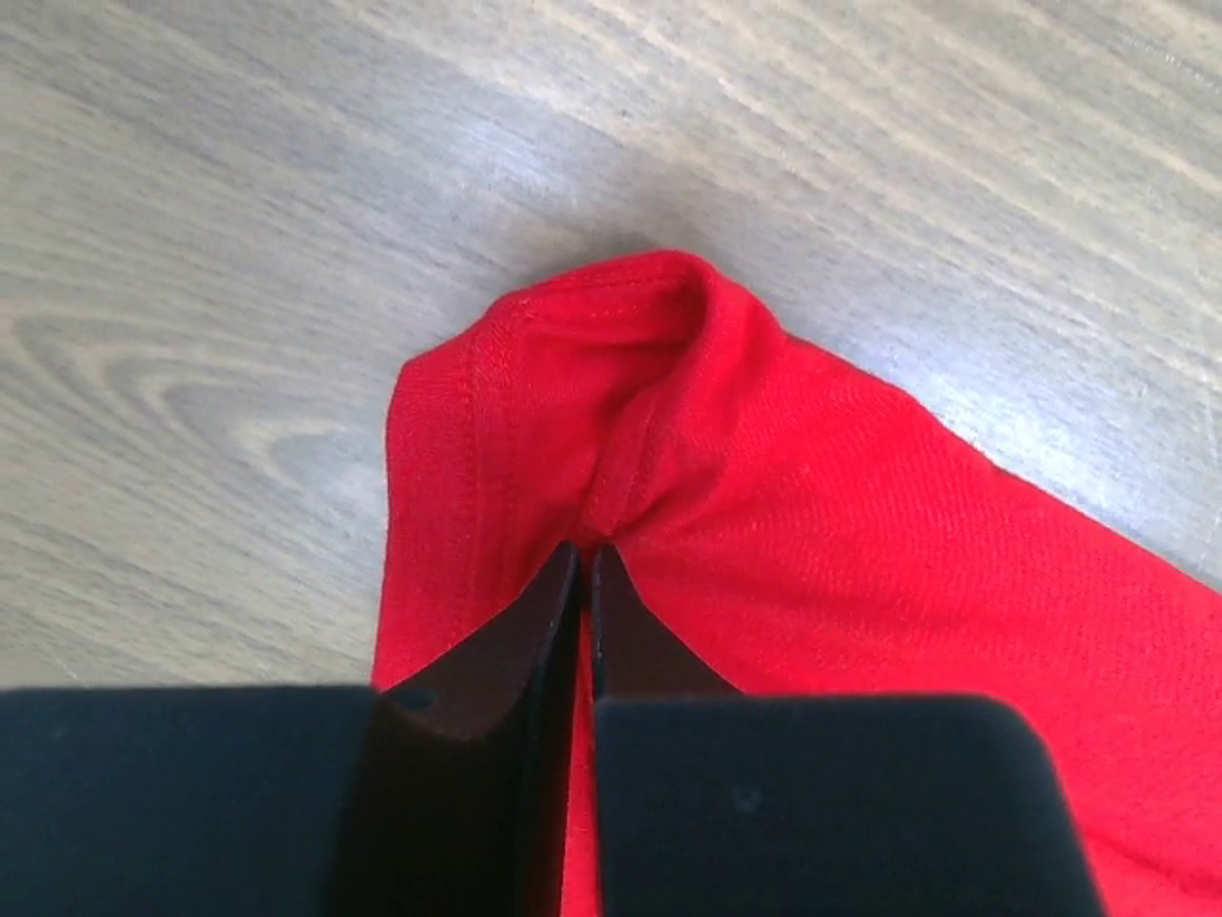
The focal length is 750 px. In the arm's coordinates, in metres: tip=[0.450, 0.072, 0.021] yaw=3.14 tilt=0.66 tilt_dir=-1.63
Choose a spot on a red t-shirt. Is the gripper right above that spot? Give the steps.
Red t-shirt: at (841, 518)
Where the gripper would land: (584, 554)
Offset right in the image ≈ 0.050 m
Offset up in the image ≈ 0.009 m
Image right, in the arm's axes = (cos(yaw), sin(yaw)) = (cos(3.14), sin(3.14)) = (-1.000, 0.002)
Image up, in the arm's axes = (-sin(yaw), cos(yaw)) = (-0.002, -1.000)
Move = offset right · image right + offset up · image up = 0.050 · (-1.000, 0.002) + 0.009 · (-0.002, -1.000) = (-0.050, -0.009) m
New position = tip + move = (0.450, 0.072) + (-0.050, -0.009) = (0.400, 0.063) m
Length of the move = √((-0.050)² + (-0.009)²) = 0.051 m
Lined up (within 0.02 m)? 0.051 ≥ 0.02, so no
